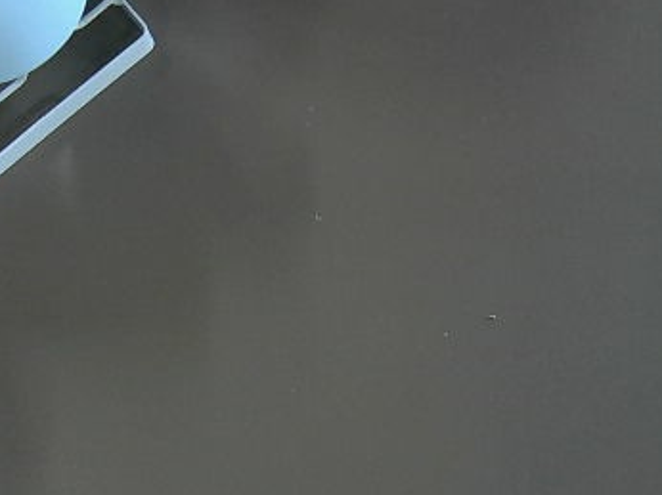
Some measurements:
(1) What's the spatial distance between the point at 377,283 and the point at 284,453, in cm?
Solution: about 8.7 centimeters
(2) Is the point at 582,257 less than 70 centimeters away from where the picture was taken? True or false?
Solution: true
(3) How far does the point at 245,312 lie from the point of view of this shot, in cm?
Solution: about 40.1 centimeters
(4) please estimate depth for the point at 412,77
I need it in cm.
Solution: about 42.3 centimeters
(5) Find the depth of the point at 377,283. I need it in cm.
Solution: about 40.2 centimeters
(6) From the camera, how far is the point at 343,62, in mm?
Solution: about 425 millimeters
